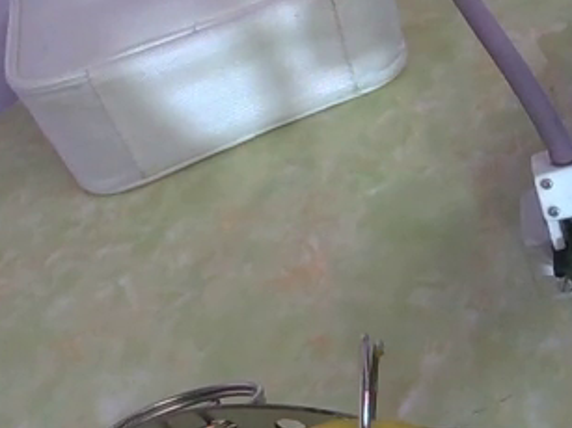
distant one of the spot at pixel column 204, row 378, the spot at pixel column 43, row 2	spot at pixel column 43, row 2
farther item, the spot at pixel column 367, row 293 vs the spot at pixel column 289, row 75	spot at pixel column 289, row 75
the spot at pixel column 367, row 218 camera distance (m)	0.41
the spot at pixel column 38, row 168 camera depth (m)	0.55
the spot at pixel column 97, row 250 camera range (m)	0.47
